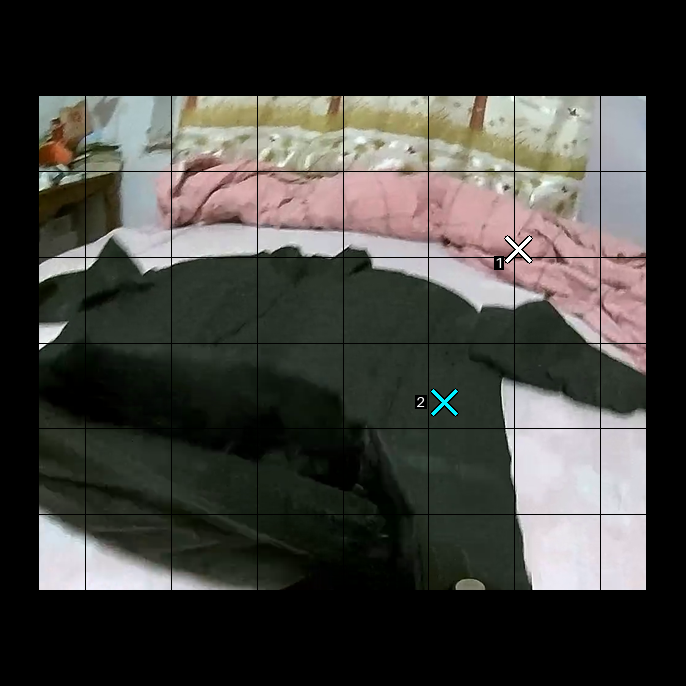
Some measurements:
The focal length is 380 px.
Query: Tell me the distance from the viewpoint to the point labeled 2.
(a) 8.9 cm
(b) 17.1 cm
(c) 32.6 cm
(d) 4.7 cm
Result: (c) 32.6 cm
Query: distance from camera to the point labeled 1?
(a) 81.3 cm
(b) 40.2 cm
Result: (a) 81.3 cm
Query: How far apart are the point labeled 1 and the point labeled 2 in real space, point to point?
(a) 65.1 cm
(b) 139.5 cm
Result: (a) 65.1 cm
